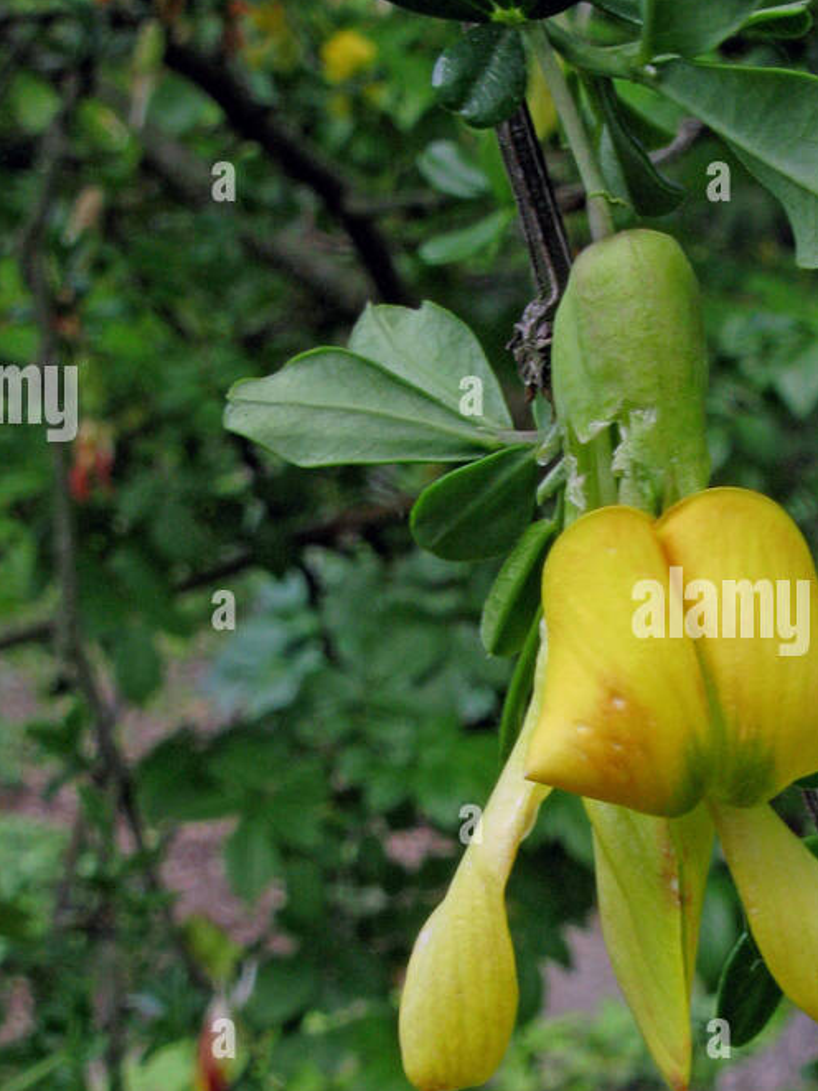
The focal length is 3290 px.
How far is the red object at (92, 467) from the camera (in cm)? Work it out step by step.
Endpoints: (94, 423), (84, 502)
Real size ≈ 2.5 cm
Size in the image = √((94 - 84)² + (502 - 423)²) = 80 px
Depth = focal length × real size / size in the image = 3290 × 2.5 / 80 = 102.8 cm
